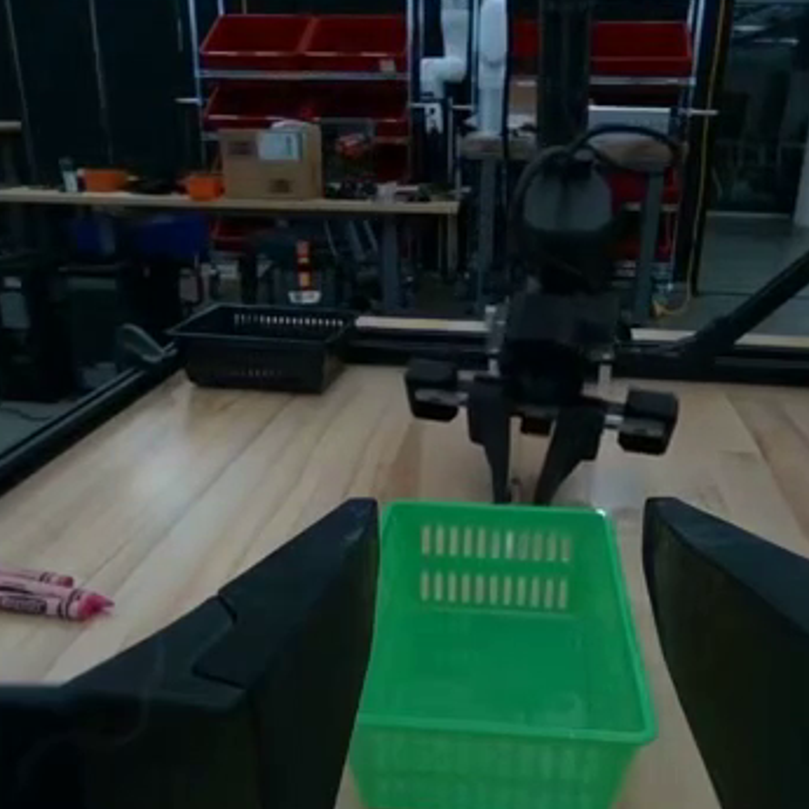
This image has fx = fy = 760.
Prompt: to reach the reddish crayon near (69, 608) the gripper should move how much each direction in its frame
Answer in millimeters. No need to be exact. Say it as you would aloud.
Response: Left two hundred five millimetres; down one hundred sixty-nine millimetres; forward two hundred twenty-three millimetres

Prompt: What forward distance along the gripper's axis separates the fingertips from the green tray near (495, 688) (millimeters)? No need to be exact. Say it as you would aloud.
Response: One hundred eighty-two millimetres

